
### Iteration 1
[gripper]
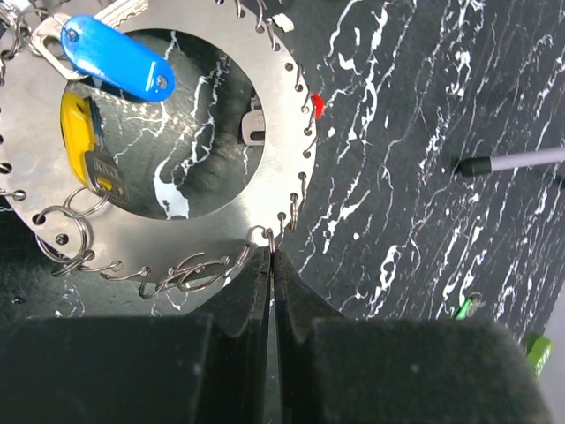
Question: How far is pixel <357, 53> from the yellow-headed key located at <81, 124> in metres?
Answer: 0.188 metres


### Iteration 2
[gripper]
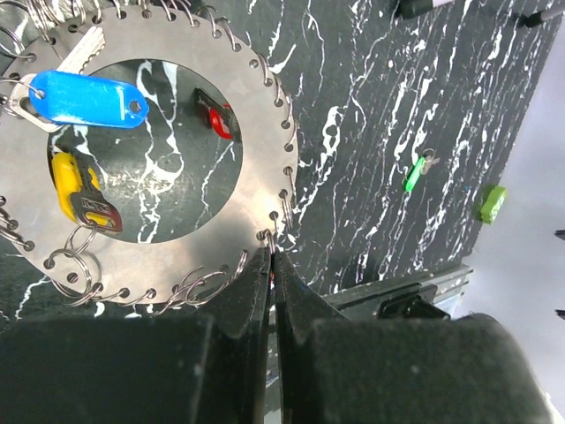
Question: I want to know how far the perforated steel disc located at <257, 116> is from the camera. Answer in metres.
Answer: 0.154 metres

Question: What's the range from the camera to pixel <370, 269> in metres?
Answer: 0.456 metres

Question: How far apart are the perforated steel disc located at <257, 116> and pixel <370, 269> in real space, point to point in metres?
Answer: 0.351 metres

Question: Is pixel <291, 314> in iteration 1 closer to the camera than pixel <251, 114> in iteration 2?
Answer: Yes

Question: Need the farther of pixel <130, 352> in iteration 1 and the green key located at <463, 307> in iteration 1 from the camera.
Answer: The green key located at <463, 307> in iteration 1


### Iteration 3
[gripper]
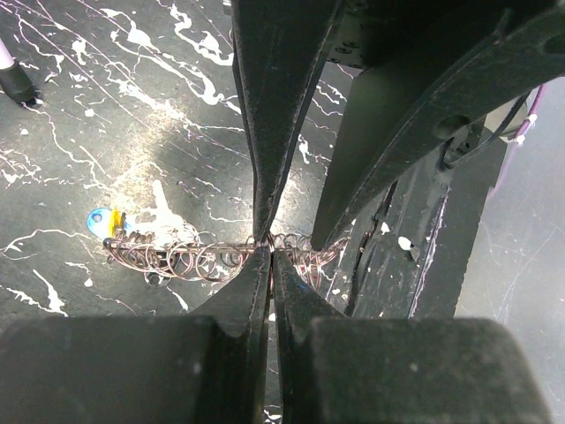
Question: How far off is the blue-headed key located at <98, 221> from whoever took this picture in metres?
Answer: 0.274 metres

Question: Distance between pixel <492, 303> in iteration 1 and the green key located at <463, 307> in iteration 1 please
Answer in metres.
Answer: 0.092 metres


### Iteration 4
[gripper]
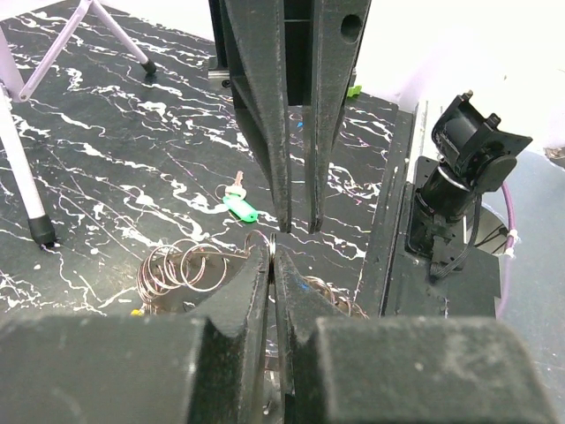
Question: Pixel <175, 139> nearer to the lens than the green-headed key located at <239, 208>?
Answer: No

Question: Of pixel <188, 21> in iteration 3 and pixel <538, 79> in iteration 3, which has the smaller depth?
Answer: Pixel <538, 79> in iteration 3

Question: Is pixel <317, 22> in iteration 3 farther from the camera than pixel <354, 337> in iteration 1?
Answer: Yes

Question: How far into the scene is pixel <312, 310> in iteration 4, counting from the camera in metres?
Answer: 0.081 metres

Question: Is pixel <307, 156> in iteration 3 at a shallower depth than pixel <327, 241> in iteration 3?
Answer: No

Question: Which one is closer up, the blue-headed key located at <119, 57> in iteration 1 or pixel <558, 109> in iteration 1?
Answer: The blue-headed key located at <119, 57> in iteration 1

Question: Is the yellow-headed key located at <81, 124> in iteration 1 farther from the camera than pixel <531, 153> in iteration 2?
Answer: No

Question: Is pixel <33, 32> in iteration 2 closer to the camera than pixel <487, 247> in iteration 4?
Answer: Yes

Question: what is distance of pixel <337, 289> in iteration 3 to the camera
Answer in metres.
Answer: 0.340 metres

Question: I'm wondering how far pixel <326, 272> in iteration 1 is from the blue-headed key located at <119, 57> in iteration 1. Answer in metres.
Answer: 0.204 metres

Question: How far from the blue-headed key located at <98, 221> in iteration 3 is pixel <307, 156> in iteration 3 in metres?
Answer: 0.194 metres

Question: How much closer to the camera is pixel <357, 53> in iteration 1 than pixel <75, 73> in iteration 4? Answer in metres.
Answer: 0.288 metres

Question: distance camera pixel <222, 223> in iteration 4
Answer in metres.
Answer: 0.389 metres

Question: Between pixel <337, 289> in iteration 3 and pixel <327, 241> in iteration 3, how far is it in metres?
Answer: 0.212 metres

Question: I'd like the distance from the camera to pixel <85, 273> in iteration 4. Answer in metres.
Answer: 0.321 metres

